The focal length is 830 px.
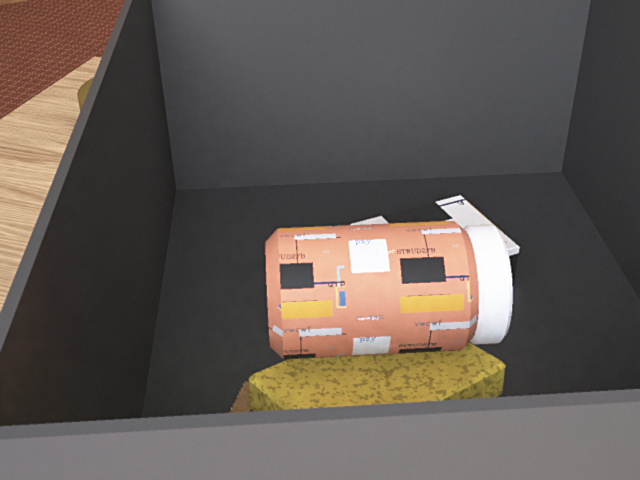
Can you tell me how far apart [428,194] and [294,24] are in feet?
0.513

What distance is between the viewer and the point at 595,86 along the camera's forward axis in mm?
555

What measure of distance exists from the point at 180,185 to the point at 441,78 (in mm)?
205

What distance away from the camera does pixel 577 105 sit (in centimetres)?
59.0

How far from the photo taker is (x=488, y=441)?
0.685 ft

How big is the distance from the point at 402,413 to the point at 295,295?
0.535ft

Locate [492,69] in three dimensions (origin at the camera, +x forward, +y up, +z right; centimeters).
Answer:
(57.9, 11.9, 12.1)

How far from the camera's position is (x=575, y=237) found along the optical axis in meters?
0.557

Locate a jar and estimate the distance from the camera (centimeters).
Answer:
(386, 288), 36.3 centimeters

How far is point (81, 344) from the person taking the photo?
12.25 inches

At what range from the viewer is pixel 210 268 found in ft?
1.755

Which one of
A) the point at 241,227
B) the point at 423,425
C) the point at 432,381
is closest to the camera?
the point at 423,425

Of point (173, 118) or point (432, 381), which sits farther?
point (173, 118)

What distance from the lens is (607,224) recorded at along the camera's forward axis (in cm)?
54.6

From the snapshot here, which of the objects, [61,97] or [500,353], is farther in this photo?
[61,97]

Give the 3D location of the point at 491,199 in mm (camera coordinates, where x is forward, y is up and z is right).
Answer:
(599, 29, 124)

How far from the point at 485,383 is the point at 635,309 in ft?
0.517

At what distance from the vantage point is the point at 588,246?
0.549 m
